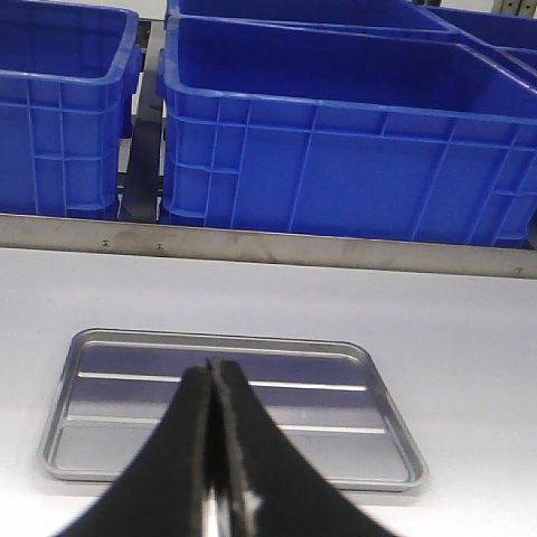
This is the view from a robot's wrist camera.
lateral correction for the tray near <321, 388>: right
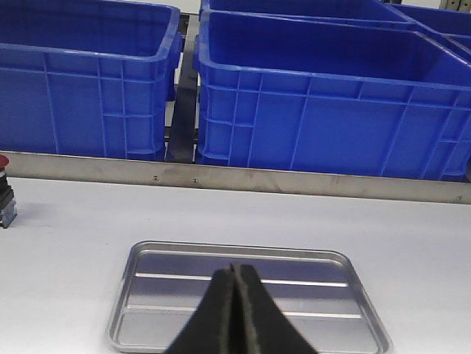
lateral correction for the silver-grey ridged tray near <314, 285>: right
